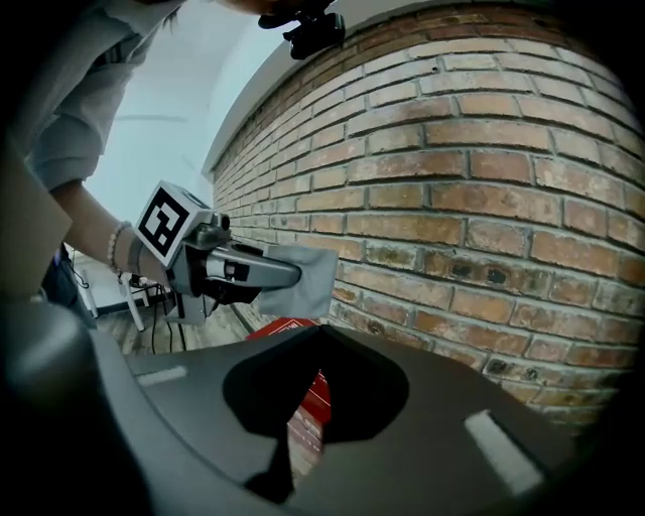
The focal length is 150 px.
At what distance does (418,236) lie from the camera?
247 mm

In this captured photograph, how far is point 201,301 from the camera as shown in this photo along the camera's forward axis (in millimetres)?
141

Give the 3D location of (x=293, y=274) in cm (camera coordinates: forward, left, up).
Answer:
(17.7, 3.5, -2.3)

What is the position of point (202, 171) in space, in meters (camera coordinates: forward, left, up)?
(1.320, 1.365, 0.936)

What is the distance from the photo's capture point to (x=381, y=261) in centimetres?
30.4

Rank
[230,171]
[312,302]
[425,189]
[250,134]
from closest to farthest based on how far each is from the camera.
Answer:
[312,302]
[425,189]
[250,134]
[230,171]

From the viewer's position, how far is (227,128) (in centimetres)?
67.3

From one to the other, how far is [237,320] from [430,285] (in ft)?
4.88

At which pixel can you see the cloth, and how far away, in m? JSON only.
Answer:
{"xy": [310, 282], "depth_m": 0.193}

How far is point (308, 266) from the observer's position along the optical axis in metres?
0.19

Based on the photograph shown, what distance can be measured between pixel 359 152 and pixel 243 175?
750 millimetres

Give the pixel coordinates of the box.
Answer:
(307, 395)

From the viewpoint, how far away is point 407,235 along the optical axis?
0.26 m

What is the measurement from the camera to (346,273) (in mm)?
371

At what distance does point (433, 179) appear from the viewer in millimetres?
213

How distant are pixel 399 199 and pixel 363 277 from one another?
0.18 m

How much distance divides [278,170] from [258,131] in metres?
0.35

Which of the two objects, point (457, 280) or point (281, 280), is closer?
point (281, 280)

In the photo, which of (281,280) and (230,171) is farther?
(230,171)
